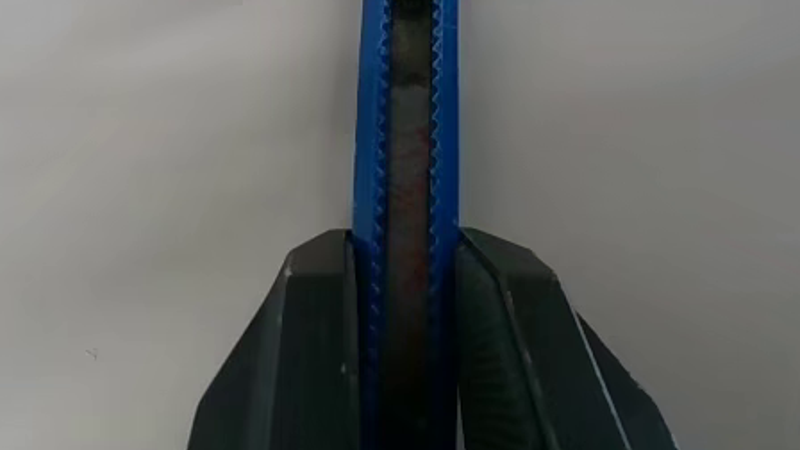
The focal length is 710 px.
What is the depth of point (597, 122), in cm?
10.6
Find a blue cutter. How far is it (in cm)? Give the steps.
Pixel: (406, 134)
Opposite edges: (354, 171), (458, 172)
Size in the image = √((458 − 354)² + (172 − 171)²) = 104 px
True size ≈ 1.4 cm
Depth = focal length × true size ÷ size in the image = 710 × 1.4 ÷ 104 = 9.6 cm
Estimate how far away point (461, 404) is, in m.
0.082
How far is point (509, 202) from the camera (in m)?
0.107
